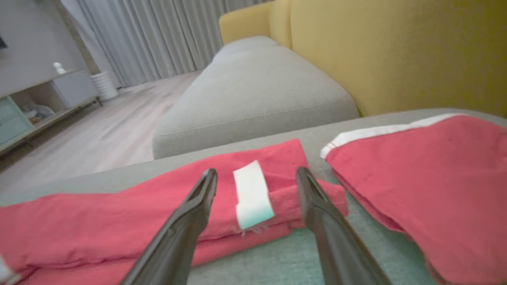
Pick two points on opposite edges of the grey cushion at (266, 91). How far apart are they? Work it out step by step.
True span ≈ 48.7 cm
Endpoints: (167, 112), (330, 78)
Apparent span = sqrt((330 - 167)^2 + (112 - 78)^2) = 167 px
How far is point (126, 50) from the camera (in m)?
3.05
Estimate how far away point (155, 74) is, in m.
3.26
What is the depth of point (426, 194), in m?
0.12
